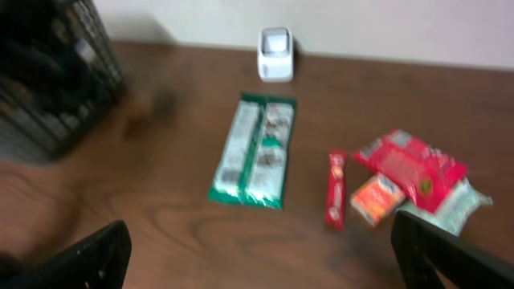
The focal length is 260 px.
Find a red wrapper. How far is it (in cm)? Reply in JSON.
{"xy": [334, 215], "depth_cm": 43.9}
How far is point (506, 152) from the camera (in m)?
0.479
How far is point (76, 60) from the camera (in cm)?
45.3
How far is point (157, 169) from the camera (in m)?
0.558
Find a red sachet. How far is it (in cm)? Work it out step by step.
Position in the image: (426, 172)
Edge pixels: (395, 182), (425, 143)
Apparent size = sqrt((425 - 395)^2 + (182 - 143)^2) = 49 px
Actual size ≈ 8.7 cm
Distance = focal length * actual size / apparent size = 260 * 8.7 / 49 = 46.2 cm
